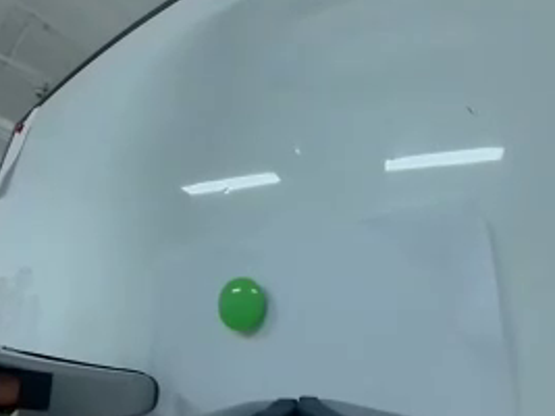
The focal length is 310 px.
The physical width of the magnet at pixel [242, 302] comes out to 3 cm.
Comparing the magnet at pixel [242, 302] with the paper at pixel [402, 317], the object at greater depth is the magnet.
